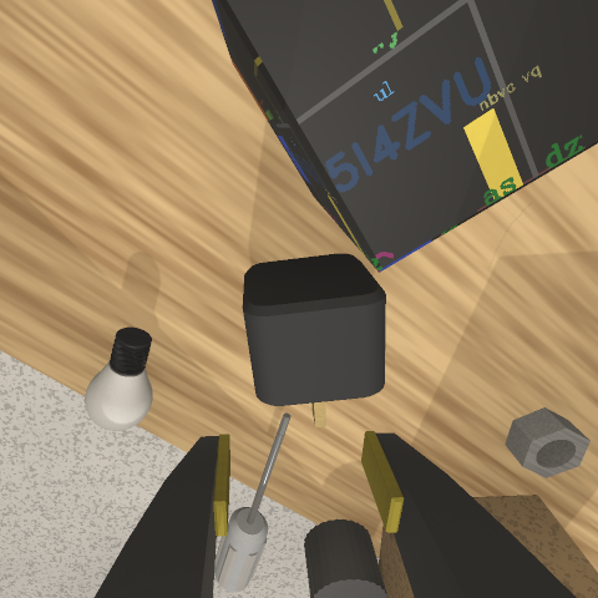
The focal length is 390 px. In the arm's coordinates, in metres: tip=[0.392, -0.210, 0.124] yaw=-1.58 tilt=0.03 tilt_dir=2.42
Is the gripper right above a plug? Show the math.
Plug: pixel (314, 330)
Going straight down, the gripper lands at: (284, 357)
Offset right in the image ≈ 0.009 m
Offset up in the image ≈ 0.009 m
Image right, in the arm's axes = (cos(yaw), sin(yaw)) = (cos(-1.58), sin(-1.58)) = (-0.009, -1.000)
Image up, in the arm's axes = (-sin(yaw), cos(yaw)) = (1.000, -0.009)
Move = offset right × image right + offset up × image up = 0.009 × (-0.009, -1.000) + 0.009 × (1.000, -0.009) = (0.009, -0.009) m
Goal = tip + move = (0.392, -0.210) + (0.009, -0.009) = (0.401, -0.219) m
Length of the move = √(0.009² + (-0.009)²) = 0.013 m
Lined up (within 0.02 m)? 0.013 < 0.02, so yes
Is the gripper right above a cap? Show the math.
Cap: pixel (341, 562)
Going straight down, the gripper lands at: (284, 357)
Offset right in the image ≈ 0.033 m
Offset up in the image ≈ -0.131 m
Image right, in the arm's axes = (cos(yaw), sin(yaw)) = (cos(-1.58), sin(-1.58)) = (-0.009, -1.000)
Image up, in the arm's axes = (-sin(yaw), cos(yaw)) = (1.000, -0.009)
Move = offset right × image right + offset up × image up = 0.033 × (-0.009, -1.000) + (-0.131) × (1.000, -0.009) = (-0.131, -0.032) m
Goal = tip + move = (0.392, -0.210) + (-0.131, -0.032) = (0.261, -0.242) m
Length of the move = √((-0.131)² + (-0.032)²) = 0.135 m
Lined up (within 0.02 m)? 0.135 ≥ 0.02, so no
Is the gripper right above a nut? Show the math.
Nut: pixel (540, 432)
Going straight down, the gripper lands at: (284, 357)
Offset right in the image ≈ 0.117 m
Offset up in the image ≈ -0.060 m
Image right, in the arm's axes = (cos(yaw), sin(yaw)) = (cos(-1.58), sin(-1.58)) = (-0.009, -1.000)
Image up, in the arm's axes = (-sin(yaw), cos(yaw)) = (1.000, -0.009)
Move = offset right × image right + offset up × image up = 0.117 × (-0.009, -1.000) + (-0.060) × (1.000, -0.009) = (-0.061, -0.116) m
Goal = tip + move = (0.392, -0.210) + (-0.061, -0.116) = (0.331, -0.326) m
Length of the move = √((-0.061)² + (-0.116)²) = 0.131 m
Lined up (within 0.02 m)? 0.131 ≥ 0.02, so no
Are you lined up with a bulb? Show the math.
Bulb: pixel (122, 384)
Going straight down, the gripper lands at: (284, 357)
Offset right in the image ≈ -0.059 m
Offset up in the image ≈ -0.026 m
Image right, in the arm's axes = (cos(yaw), sin(yaw)) = (cos(-1.58), sin(-1.58)) = (-0.009, -1.000)
Image up, in the arm's axes = (-sin(yaw), cos(yaw)) = (1.000, -0.009)
Move = offset right × image right + offset up × image up = -0.059 × (-0.009, -1.000) + (-0.026) × (1.000, -0.009) = (-0.025, 0.059) m
Goal = tip + move = (0.392, -0.210) + (-0.025, 0.059) = (0.367, -0.151) m
Length of the move = √((-0.025)² + 0.059²) = 0.064 m
Lined up (within 0.02 m)? 0.064 ≥ 0.02, so no
